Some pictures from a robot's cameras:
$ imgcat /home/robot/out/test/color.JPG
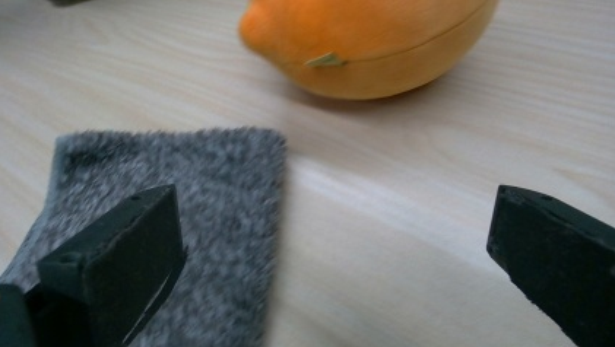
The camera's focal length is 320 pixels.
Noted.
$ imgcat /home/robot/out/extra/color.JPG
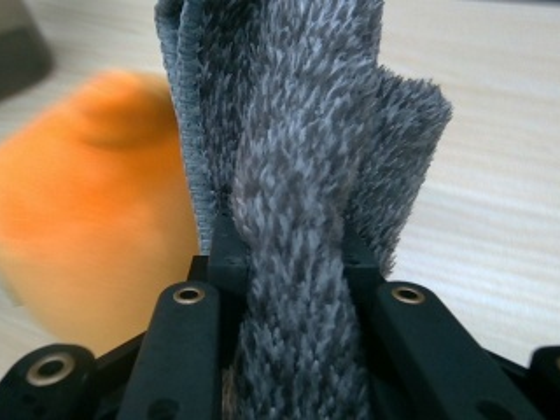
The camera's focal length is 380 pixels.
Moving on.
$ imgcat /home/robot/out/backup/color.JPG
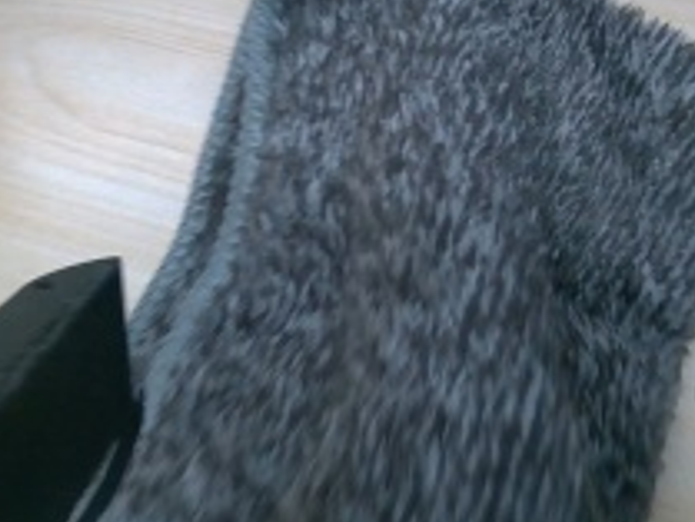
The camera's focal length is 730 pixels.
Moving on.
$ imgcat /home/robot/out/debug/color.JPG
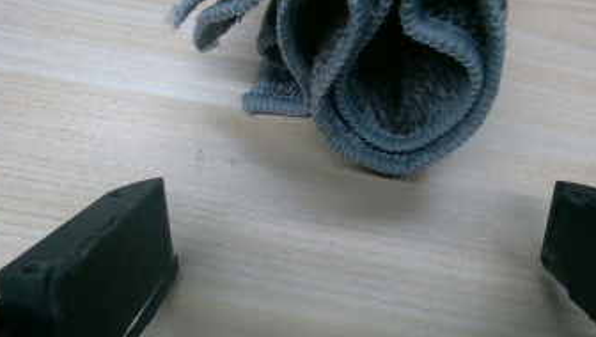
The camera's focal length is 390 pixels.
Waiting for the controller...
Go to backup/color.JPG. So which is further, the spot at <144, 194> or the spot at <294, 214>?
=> The spot at <144, 194>, I'd say.
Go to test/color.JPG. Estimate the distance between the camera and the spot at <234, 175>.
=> The camera is 165 millimeters from the spot at <234, 175>.
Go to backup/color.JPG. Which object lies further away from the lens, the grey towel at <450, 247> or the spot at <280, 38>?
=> I'd go with the spot at <280, 38>.
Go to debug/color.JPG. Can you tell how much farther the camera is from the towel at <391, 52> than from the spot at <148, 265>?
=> Around 28 millimeters, I think.
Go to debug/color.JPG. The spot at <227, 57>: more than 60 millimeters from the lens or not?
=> Yes.
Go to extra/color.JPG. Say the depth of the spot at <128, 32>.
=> Estimated at 383 millimeters.
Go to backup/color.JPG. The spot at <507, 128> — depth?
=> Roughly 128 millimeters.
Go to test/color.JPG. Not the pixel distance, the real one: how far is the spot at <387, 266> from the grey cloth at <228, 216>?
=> Somewhere around 80 millimeters.
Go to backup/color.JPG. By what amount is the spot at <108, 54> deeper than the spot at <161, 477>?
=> by 63 millimeters
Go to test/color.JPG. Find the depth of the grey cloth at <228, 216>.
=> The grey cloth at <228, 216> sits about 157 millimeters away.
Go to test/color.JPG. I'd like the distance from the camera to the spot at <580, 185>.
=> The camera is 159 millimeters from the spot at <580, 185>.
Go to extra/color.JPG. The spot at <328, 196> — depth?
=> I'd say 77 millimeters.
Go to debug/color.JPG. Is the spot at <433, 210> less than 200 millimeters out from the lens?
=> Yes.
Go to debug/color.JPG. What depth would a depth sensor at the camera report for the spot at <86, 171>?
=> Around 112 millimeters.
